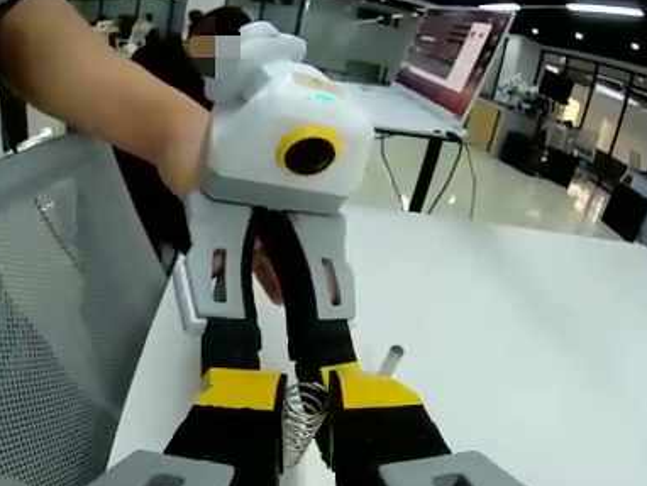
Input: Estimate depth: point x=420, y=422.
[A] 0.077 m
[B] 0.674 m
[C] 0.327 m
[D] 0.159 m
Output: [A] 0.077 m
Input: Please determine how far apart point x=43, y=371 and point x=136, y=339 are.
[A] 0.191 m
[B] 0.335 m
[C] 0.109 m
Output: [C] 0.109 m
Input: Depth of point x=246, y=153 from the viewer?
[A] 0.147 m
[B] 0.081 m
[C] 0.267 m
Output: [A] 0.147 m
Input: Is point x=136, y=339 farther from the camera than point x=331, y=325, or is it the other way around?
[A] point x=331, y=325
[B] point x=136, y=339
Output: [B] point x=136, y=339
